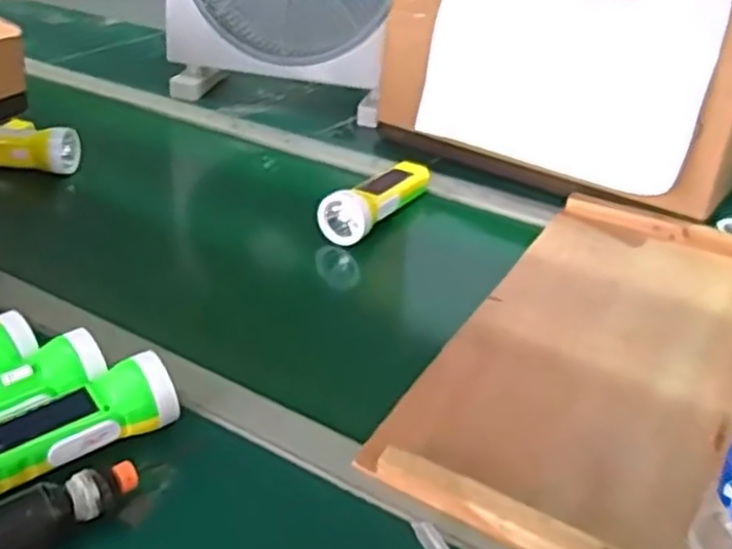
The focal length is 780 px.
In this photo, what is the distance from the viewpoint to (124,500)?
0.500m

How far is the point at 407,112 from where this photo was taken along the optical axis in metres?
0.992

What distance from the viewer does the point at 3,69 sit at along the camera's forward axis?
0.646 meters

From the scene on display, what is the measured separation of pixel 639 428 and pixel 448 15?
528mm

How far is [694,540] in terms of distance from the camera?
48.8 centimetres

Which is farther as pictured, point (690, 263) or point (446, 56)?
point (446, 56)

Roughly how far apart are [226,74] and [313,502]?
82.8 cm

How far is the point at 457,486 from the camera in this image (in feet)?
1.655

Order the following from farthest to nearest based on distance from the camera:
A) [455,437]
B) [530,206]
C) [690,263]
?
[530,206], [690,263], [455,437]

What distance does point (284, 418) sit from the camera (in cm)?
57.4

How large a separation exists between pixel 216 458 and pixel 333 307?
2.478 feet

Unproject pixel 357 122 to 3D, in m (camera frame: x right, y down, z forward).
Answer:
(-0.014, -0.221, 1.115)

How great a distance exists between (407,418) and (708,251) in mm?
436

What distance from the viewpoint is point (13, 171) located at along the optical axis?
3.084 feet

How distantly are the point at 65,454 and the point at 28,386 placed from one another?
61mm

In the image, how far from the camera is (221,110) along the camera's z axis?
1117 millimetres

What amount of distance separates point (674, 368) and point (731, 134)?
0.287 m

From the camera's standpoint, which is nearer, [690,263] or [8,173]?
[690,263]

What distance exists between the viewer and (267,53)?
3.656ft

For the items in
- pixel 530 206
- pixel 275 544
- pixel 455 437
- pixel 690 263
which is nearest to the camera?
pixel 275 544

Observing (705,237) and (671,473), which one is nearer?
(671,473)

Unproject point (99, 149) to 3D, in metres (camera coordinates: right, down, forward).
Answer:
(-0.328, -0.155, 0.928)

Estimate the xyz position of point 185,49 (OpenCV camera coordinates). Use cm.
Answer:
(-27.7, -34.4, 115.1)
